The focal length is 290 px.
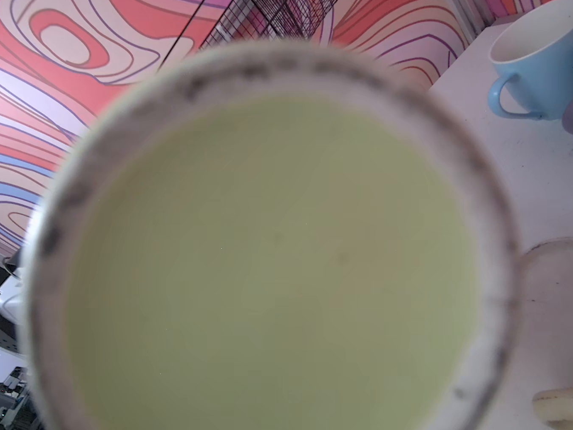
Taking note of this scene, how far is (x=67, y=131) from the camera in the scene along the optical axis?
0.524 m

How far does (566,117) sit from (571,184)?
0.069 metres

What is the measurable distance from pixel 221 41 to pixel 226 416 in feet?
1.925

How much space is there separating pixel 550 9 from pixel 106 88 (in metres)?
0.663

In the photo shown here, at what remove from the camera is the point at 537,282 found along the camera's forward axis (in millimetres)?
314

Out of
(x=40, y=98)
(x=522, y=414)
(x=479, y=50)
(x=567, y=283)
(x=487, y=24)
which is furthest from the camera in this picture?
(x=487, y=24)

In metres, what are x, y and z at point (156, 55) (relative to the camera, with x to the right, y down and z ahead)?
(-0.251, -0.287, 0.522)

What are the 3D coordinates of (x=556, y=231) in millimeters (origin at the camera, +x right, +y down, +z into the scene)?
(268, 16, 333)

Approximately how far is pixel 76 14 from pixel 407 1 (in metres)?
0.637

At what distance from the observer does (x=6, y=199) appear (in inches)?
20.98

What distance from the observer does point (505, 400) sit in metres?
0.276

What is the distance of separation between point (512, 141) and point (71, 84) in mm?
728

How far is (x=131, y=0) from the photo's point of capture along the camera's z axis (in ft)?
1.584

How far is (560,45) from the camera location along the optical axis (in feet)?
1.109

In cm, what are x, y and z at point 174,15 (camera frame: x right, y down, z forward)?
(-20.9, -34.5, 50.7)

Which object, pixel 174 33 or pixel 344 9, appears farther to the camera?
pixel 344 9

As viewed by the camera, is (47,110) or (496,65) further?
(47,110)

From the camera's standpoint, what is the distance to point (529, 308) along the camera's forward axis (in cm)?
30.6

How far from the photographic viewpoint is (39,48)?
0.465 metres

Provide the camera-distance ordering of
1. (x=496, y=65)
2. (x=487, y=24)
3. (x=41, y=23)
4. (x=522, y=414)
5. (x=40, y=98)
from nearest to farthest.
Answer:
(x=522, y=414)
(x=496, y=65)
(x=41, y=23)
(x=40, y=98)
(x=487, y=24)

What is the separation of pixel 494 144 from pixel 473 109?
97 mm

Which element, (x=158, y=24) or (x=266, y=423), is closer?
(x=266, y=423)

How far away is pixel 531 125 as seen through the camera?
0.426 meters
